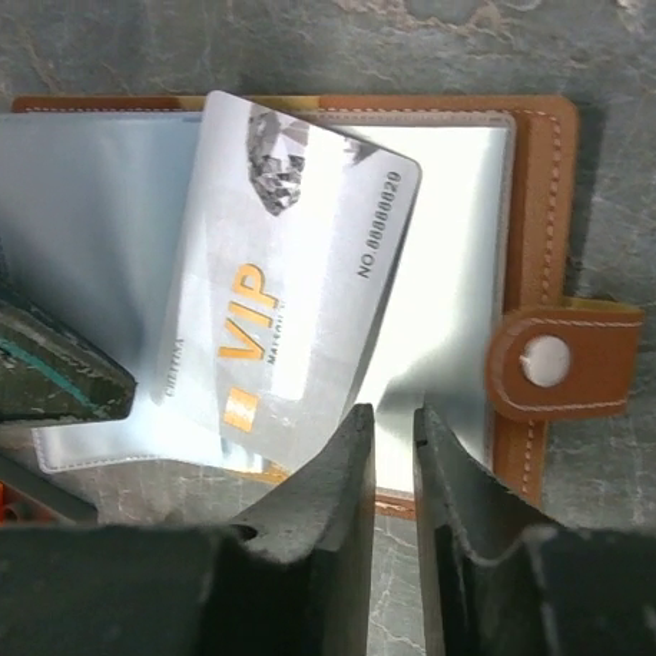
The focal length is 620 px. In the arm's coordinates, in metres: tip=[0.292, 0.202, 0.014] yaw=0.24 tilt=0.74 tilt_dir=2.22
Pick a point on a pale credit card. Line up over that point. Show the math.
Pale credit card: pixel (300, 192)
Spot straight below the gripper: (399, 410)
Error right in the picture ~ -0.020 m
Error up in the picture ~ 0.052 m
Picture right, in the arm's axes = (cos(yaw), sin(yaw)) = (cos(0.24), sin(0.24)) = (0.971, 0.238)
Picture up, in the arm's axes = (-sin(yaw), cos(yaw)) = (-0.238, 0.971)
Move = error right * picture right + error up * picture up = -0.020 * (0.971, 0.238) + 0.052 * (-0.238, 0.971) = (-0.032, 0.046) m
New position = tip + move = (0.292, 0.202) + (-0.032, 0.046) = (0.260, 0.248) m
Length of the move = sqrt((-0.032)**2 + 0.046**2) = 0.056 m
Lined up already (within 0.02 m)? 0.056 >= 0.02, so no
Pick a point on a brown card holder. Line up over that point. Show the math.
Brown card holder: pixel (579, 333)
Spot straight below the gripper: (399, 410)
Error right in the picture ~ 0.044 m
Error up in the picture ~ 0.026 m
Picture right, in the arm's axes = (cos(yaw), sin(yaw)) = (cos(0.24), sin(0.24)) = (0.971, 0.238)
Picture up, in the arm's axes = (-sin(yaw), cos(yaw)) = (-0.238, 0.971)
Move = error right * picture right + error up * picture up = 0.044 * (0.971, 0.238) + 0.026 * (-0.238, 0.971) = (0.037, 0.036) m
New position = tip + move = (0.292, 0.202) + (0.037, 0.036) = (0.329, 0.238) m
Length of the move = sqrt(0.037**2 + 0.036**2) = 0.052 m
Lined up already (within 0.02 m)? 0.052 >= 0.02, so no
